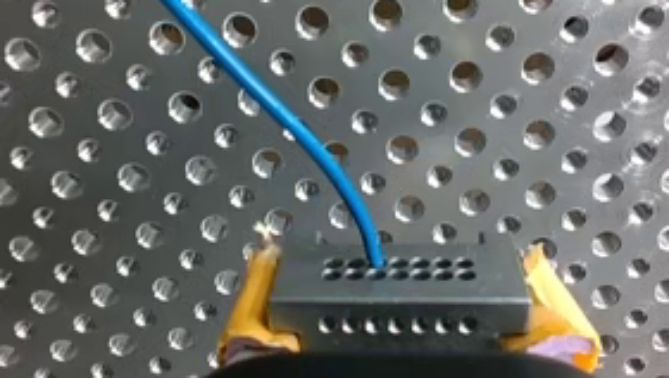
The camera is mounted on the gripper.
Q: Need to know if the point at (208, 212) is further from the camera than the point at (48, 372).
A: no
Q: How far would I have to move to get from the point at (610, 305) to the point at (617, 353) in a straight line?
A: Estimated: 0.020 meters.
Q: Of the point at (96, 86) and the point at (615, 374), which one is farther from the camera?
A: The more distant is the point at (615, 374).
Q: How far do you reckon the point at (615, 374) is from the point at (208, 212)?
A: It's about 0.149 meters.
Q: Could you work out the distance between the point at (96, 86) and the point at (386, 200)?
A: It's about 0.089 meters.
